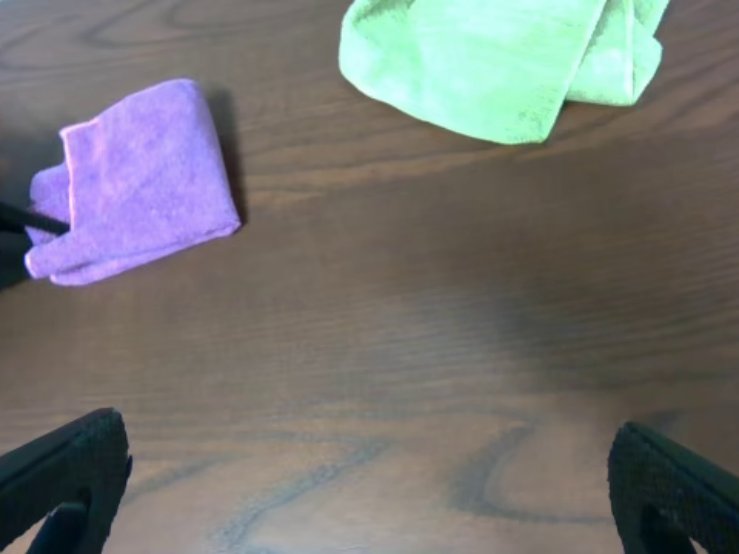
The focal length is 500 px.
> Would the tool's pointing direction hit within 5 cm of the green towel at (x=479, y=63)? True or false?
false
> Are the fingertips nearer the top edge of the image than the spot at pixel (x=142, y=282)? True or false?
false
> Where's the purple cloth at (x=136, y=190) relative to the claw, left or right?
left
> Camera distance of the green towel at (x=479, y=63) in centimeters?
approximately 36.0 cm
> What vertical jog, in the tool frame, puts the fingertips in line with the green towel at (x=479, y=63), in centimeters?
6.1 cm up
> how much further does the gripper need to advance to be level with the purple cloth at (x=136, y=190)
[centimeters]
approximately 28.7 cm
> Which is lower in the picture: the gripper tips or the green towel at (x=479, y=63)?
the gripper tips
